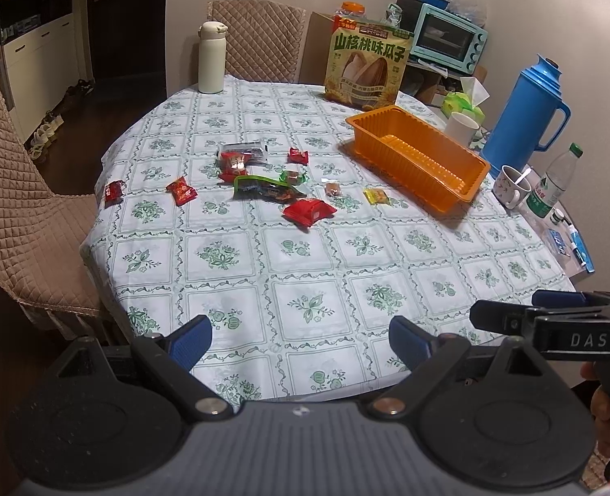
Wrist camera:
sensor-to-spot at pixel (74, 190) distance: 1349 millimetres
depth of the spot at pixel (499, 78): 1164 millimetres
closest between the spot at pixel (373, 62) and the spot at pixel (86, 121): The spot at pixel (373, 62)
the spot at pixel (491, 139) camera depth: 652 millimetres
